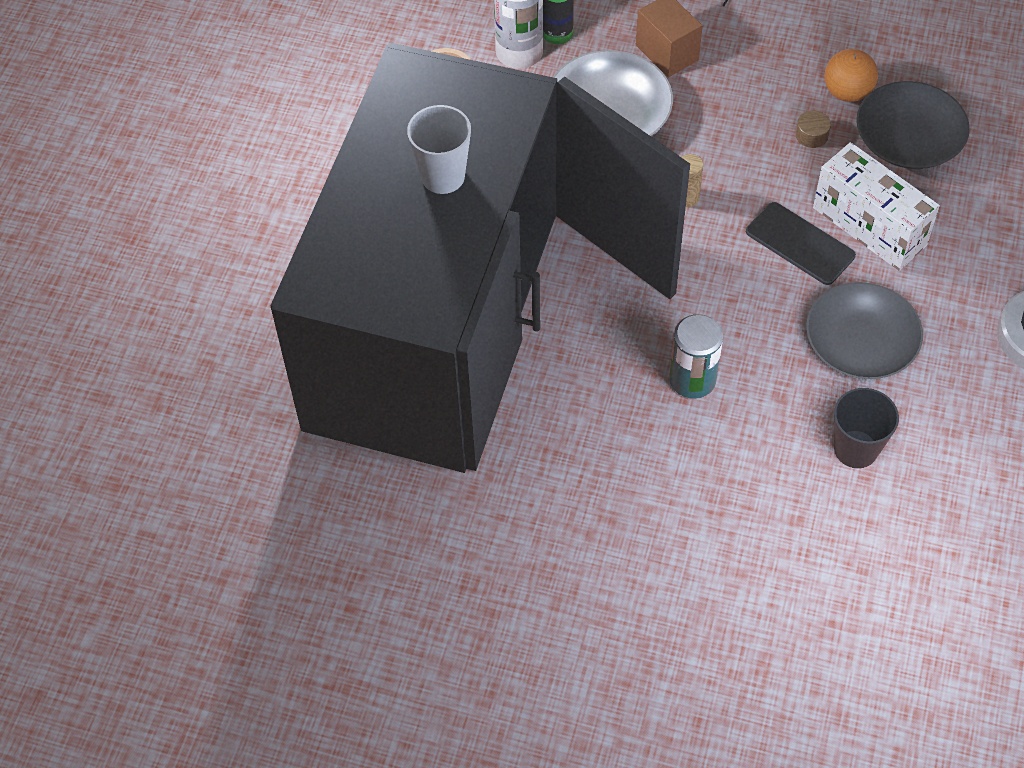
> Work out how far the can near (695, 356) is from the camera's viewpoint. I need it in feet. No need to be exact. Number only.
8
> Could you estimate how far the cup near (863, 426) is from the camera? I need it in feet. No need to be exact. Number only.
8
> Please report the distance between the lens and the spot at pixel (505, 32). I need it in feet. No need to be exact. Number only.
9
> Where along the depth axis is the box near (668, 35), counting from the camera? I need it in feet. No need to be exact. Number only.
9
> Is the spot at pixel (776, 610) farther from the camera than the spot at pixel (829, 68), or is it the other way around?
spot at pixel (829, 68)
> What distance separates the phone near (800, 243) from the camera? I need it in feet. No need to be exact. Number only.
8
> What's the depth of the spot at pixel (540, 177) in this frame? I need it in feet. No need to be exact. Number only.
8
